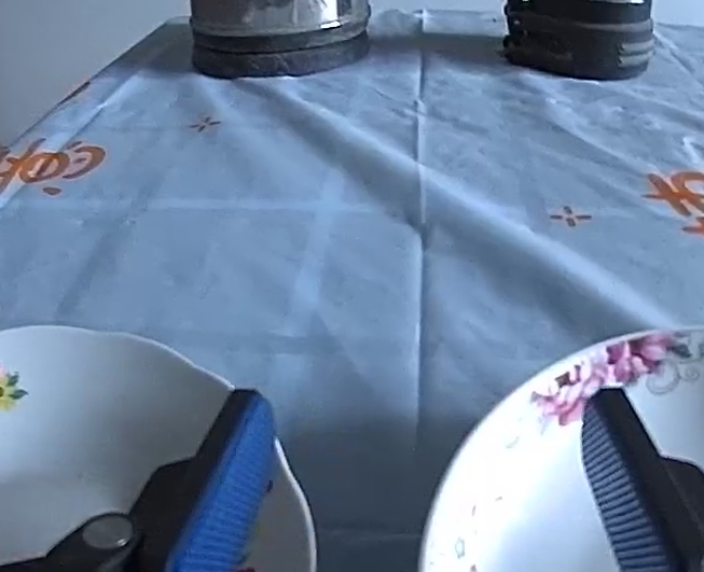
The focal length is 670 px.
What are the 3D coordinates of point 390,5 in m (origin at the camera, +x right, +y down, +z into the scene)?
(0.095, -0.760, 1.681)

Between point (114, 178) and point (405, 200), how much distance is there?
0.173 m

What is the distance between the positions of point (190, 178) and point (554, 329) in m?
0.222

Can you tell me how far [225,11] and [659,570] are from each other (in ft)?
1.694

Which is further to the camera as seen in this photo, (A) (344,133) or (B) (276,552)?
(A) (344,133)

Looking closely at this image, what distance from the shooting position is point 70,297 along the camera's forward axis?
27.9cm

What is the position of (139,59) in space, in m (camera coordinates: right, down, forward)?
(-0.202, -0.205, 0.566)

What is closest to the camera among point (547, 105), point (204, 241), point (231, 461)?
point (231, 461)

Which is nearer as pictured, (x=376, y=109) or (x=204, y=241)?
(x=204, y=241)

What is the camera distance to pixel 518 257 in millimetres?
287

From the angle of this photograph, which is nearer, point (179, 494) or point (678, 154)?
point (179, 494)

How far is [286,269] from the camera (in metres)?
0.291

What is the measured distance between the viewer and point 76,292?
282 mm

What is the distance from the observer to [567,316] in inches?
10.03

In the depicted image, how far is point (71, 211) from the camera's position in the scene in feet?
1.121

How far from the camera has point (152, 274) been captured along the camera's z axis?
0.292 m

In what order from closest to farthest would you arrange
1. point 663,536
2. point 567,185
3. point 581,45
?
point 663,536 → point 567,185 → point 581,45

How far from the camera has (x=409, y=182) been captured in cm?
34.8

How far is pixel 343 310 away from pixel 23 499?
14.3 centimetres

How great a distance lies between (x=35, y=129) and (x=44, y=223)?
0.501ft

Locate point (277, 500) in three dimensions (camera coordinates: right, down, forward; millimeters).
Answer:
(-20, 55, 162)

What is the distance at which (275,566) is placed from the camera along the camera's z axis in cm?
14.8

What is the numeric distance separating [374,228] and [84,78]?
196.8cm
